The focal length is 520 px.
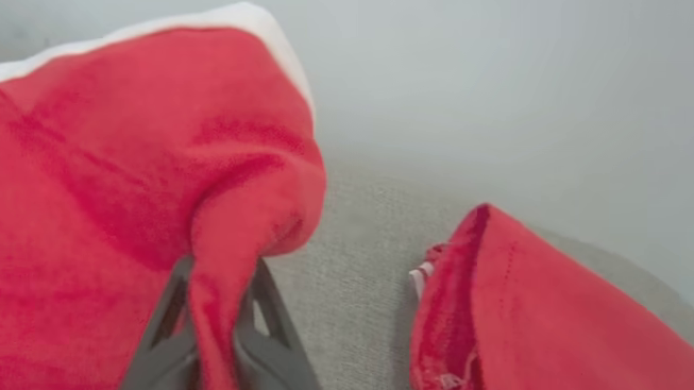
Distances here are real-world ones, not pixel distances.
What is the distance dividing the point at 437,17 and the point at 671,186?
230 millimetres

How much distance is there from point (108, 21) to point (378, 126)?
0.226 m

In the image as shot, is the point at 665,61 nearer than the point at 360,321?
No

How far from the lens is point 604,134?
426 millimetres

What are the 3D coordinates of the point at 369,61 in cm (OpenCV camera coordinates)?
(1.4, -9.6, 40.1)

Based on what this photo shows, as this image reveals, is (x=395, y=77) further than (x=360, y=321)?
Yes

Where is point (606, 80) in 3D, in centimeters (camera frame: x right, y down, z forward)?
(17.2, -7.6, 40.0)

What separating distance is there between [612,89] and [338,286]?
27.3cm

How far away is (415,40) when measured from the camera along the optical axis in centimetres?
38.9

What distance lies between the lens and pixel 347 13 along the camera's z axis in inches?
14.95

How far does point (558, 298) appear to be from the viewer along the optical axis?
221 millimetres

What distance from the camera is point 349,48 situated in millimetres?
395

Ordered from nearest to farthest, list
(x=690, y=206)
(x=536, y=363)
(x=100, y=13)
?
(x=536, y=363) → (x=100, y=13) → (x=690, y=206)

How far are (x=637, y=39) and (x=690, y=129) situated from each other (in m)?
0.085

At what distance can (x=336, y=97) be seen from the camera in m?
0.420

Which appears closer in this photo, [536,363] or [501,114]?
[536,363]

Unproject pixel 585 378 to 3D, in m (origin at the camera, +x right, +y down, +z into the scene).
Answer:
(0.086, 0.067, 0.201)

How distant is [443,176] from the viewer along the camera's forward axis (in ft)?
1.508

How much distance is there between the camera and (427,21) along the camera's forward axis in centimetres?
38.1

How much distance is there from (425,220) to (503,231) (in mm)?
73

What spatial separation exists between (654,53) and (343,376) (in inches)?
12.33

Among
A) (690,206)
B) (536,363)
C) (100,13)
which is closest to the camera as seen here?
(536,363)

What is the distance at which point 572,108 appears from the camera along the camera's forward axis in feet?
1.363
